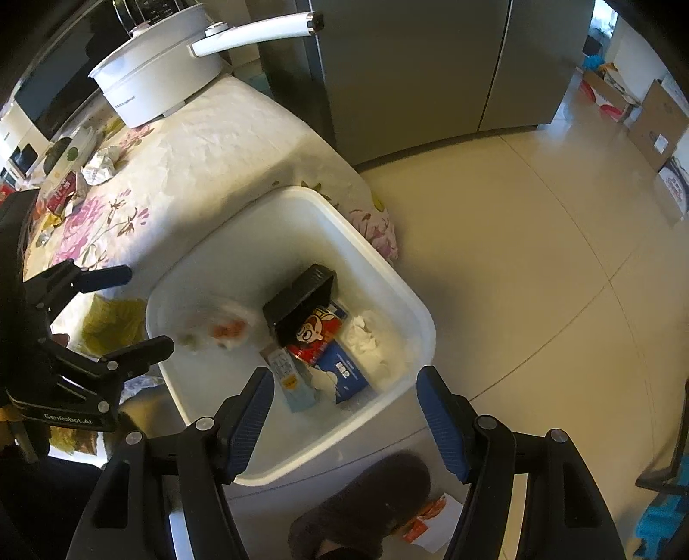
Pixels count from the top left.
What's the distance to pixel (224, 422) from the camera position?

7.2 centimeters

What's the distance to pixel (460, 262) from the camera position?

48.2 centimeters

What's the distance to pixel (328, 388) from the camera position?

41.0 centimeters

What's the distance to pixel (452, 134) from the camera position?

52.4 centimeters

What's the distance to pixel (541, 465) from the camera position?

5.4 centimeters

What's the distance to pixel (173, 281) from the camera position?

23.0 centimeters

